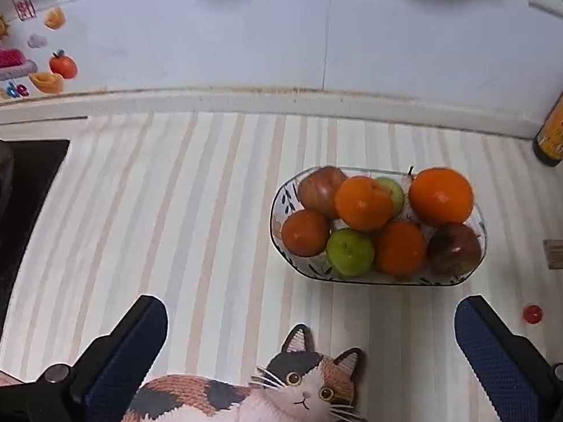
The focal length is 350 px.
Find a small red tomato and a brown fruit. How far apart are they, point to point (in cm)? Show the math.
Small red tomato: at (62, 65), depth ≈ 46.4 cm
Brown fruit: at (305, 231), depth ≈ 37.7 cm
Offset in the image plane ≈ 49.1 cm
Depth offset = 46.4 − 37.7 = 8.7 cm
Distance = √(offset in the image plane² + depth offset²) = √(49.1² + 8.7²) = 49.9 cm
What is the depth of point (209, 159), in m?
0.502
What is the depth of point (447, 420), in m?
0.316
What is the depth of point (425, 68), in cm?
47.5
